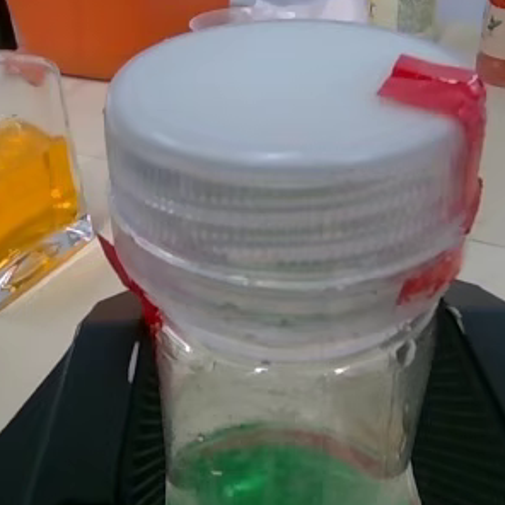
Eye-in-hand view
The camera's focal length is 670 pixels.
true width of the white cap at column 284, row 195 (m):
0.033
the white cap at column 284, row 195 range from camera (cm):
5.7
